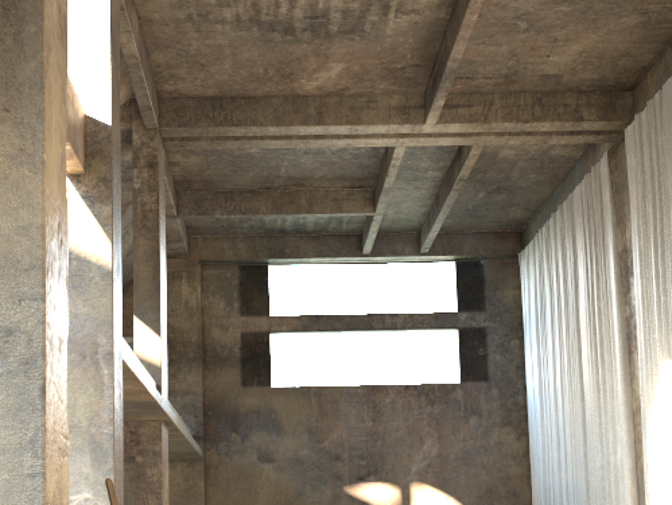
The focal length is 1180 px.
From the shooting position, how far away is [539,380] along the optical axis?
26995 millimetres

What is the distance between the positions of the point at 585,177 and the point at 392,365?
34.7m

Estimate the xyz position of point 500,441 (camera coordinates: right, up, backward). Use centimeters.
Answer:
(405, -463, -2890)

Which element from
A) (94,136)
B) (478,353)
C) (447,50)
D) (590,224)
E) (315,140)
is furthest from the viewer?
(478,353)

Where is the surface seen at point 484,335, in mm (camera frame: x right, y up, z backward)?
(3686, -2090, -29526)

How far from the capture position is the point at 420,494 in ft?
93.4

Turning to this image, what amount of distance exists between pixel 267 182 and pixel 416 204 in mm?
3839

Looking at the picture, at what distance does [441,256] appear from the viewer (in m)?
29.7

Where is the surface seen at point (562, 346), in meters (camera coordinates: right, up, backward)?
(4.76, -2.00, -25.00)

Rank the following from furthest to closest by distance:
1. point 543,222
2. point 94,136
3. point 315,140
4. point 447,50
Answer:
1. point 543,222
2. point 315,140
3. point 447,50
4. point 94,136

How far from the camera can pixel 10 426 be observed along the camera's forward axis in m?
5.17

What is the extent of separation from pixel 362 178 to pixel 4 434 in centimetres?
2037

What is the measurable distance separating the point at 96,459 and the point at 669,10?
11.1m

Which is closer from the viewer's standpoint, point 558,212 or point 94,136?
point 94,136

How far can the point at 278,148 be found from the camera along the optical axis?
23.3 m

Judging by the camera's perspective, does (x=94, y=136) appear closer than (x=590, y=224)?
Yes

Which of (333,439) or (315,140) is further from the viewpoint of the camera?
(333,439)

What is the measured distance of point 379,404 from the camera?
28959 mm

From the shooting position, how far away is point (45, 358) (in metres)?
5.25

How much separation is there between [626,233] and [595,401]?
3294 mm

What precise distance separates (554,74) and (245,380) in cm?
1210

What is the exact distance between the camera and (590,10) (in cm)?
1788

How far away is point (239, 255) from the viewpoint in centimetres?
2936
